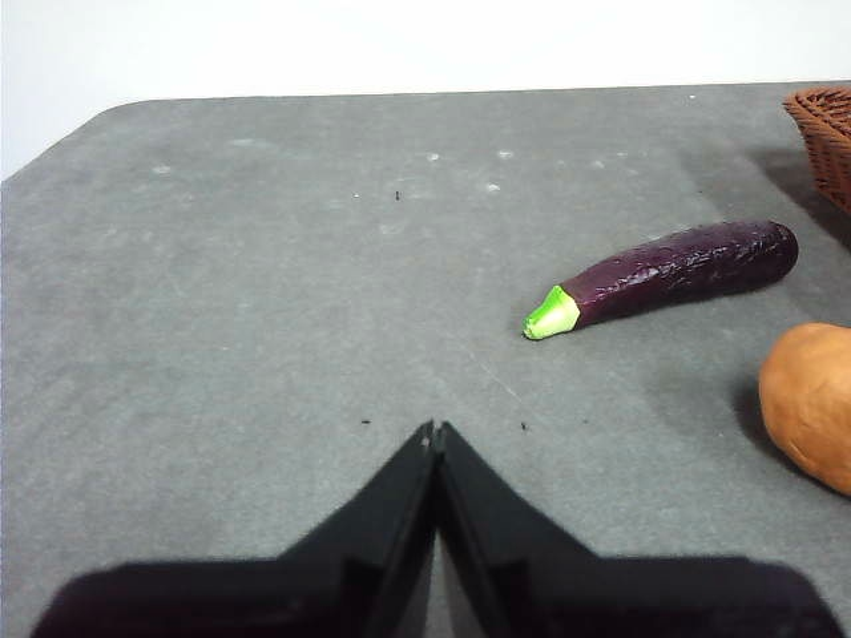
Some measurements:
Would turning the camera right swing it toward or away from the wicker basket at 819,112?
toward
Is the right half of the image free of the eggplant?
no
